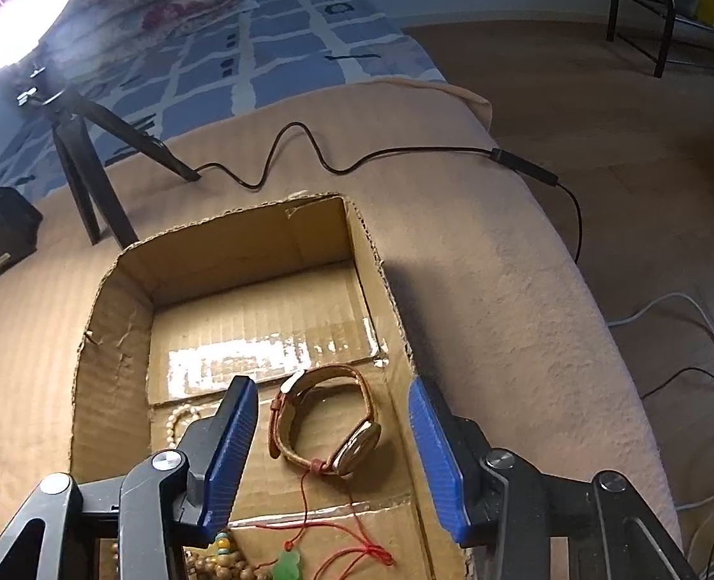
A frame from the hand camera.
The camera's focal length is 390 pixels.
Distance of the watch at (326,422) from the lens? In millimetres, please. 210 millimetres
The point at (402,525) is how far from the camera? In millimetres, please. 171 millimetres
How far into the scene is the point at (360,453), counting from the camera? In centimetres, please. 17.7 centimetres
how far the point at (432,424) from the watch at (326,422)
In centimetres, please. 12.9 centimetres
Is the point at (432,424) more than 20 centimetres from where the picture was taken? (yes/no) No
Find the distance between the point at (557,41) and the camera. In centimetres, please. 113.6 centimetres
